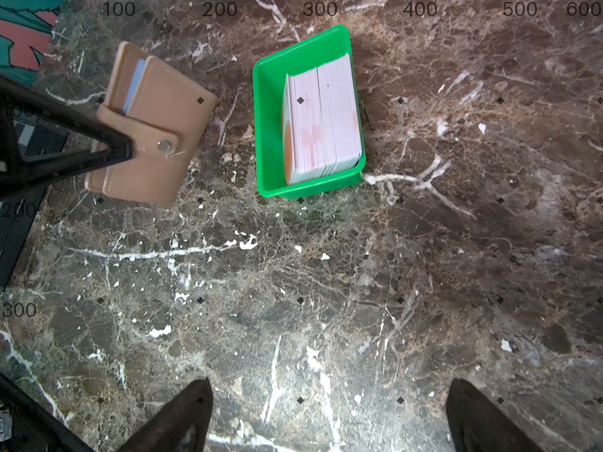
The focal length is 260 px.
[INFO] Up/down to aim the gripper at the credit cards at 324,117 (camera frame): up
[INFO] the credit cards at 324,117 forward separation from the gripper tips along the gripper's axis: 17 cm
